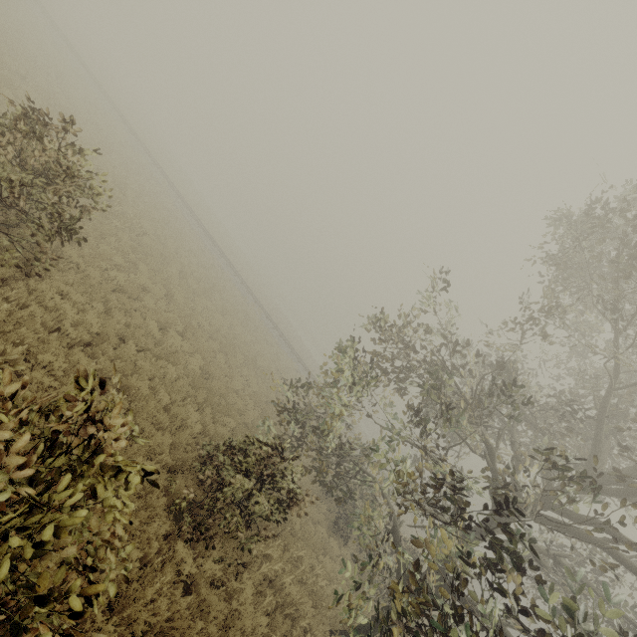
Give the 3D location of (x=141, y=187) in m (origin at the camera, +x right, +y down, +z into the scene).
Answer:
(-11.15, -8.26, 20.11)

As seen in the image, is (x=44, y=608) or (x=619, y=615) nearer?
(x=44, y=608)

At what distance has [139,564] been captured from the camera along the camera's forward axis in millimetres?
5316

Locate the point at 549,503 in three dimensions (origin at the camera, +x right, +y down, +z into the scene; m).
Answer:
(6.30, 5.03, 8.67)

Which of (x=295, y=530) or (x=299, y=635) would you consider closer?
(x=299, y=635)

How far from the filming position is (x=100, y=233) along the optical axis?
37.7ft

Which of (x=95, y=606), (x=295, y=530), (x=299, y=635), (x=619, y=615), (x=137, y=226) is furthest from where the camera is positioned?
(x=137, y=226)

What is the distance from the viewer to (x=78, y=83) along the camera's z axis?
23.5 metres

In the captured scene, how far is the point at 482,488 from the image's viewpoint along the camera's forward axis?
609 centimetres

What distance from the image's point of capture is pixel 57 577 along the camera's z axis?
7.04 ft

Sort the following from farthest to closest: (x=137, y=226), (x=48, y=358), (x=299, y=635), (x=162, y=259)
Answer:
(x=162, y=259) → (x=137, y=226) → (x=299, y=635) → (x=48, y=358)

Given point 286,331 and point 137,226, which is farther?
point 286,331

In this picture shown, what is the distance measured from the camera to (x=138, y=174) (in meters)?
22.4

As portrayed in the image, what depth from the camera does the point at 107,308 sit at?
9523mm

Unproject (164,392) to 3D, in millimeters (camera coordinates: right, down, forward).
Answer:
(-4549, 2194, 9422)

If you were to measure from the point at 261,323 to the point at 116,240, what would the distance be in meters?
16.1

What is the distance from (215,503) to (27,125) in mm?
8639

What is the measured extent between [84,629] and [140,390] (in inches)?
177

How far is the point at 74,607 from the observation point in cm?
209

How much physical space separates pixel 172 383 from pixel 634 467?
13345 mm

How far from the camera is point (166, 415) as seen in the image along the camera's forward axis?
8.41 metres
